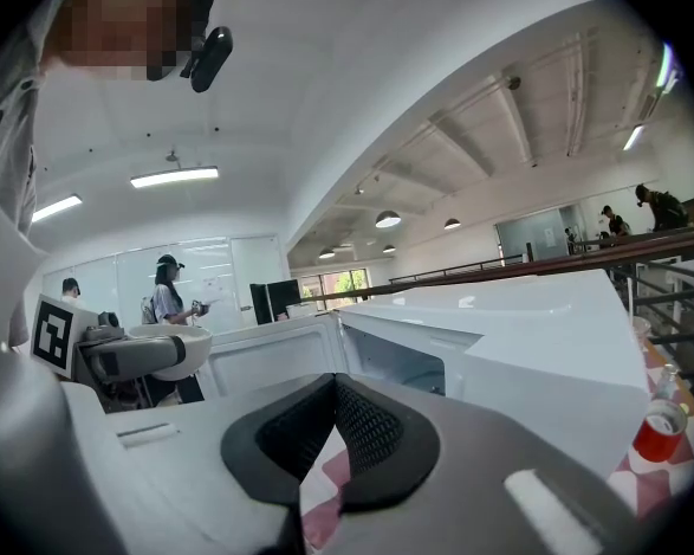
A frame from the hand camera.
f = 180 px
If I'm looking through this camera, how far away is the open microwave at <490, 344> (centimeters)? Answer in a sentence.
The open microwave at <490, 344> sits about 9 centimeters away.
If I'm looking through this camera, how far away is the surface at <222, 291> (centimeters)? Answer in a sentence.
The surface at <222, 291> sits about 276 centimeters away.
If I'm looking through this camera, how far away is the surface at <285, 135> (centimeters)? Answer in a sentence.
The surface at <285, 135> sits about 242 centimeters away.
